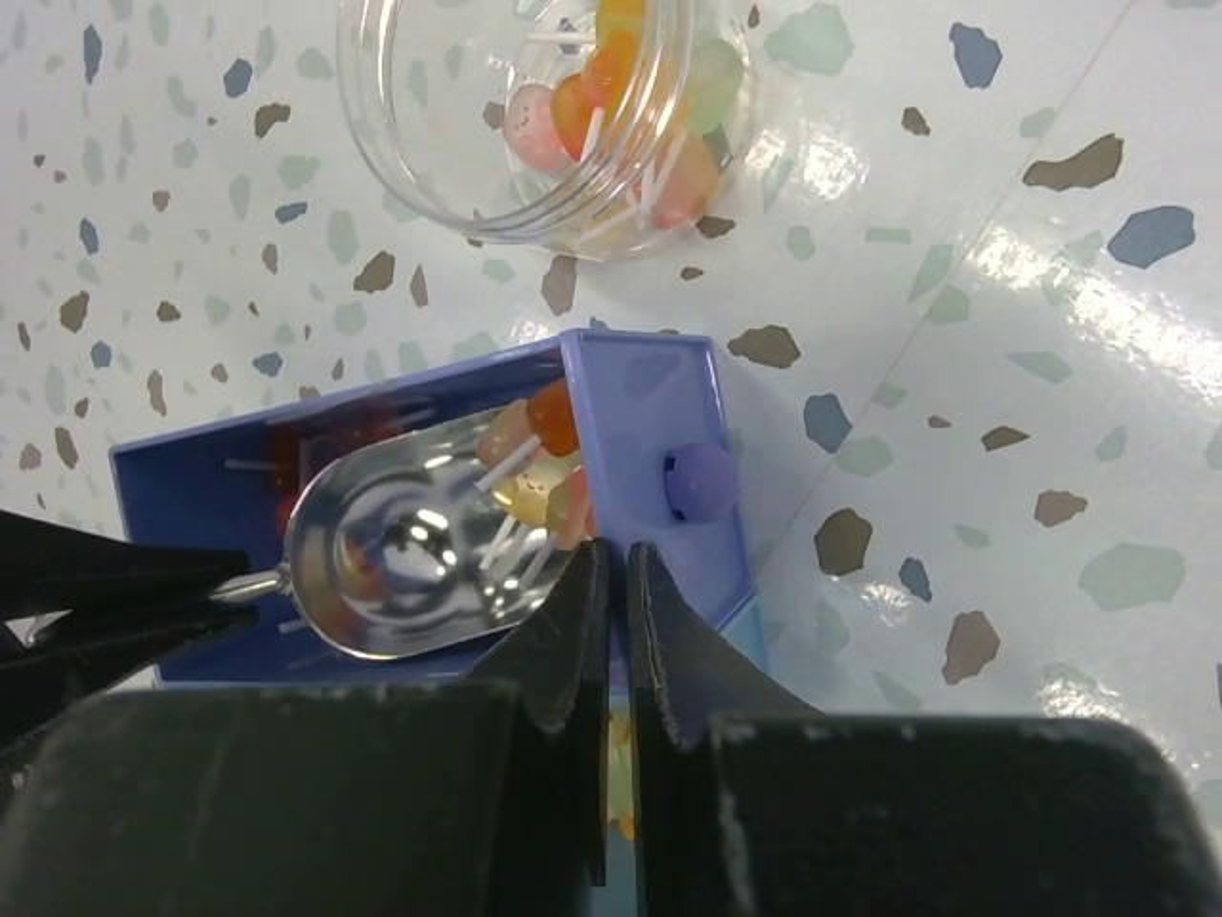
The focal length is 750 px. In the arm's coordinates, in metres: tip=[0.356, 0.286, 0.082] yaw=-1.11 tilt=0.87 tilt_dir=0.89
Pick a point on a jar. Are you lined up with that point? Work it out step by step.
Jar: at (461, 123)
Going straight down, the gripper lands at: (684, 530)
Error right in the image ~ -0.088 m
Error up in the image ~ 0.116 m
Image right, in the arm's axes = (cos(yaw), sin(yaw)) = (cos(-1.11), sin(-1.11)) = (0.445, -0.896)
Image up, in the arm's axes = (-sin(yaw), cos(yaw)) = (0.896, 0.445)
Move = error right * image right + error up * image up = -0.088 * (0.445, -0.896) + 0.116 * (0.896, 0.445) = (0.065, 0.130) m
New position = tip + move = (0.356, 0.286) + (0.065, 0.130) = (0.421, 0.416) m
Length of the move = sqrt(0.065**2 + 0.130**2) = 0.145 m
Lined up (within 0.02 m)? 0.145 >= 0.02, so no
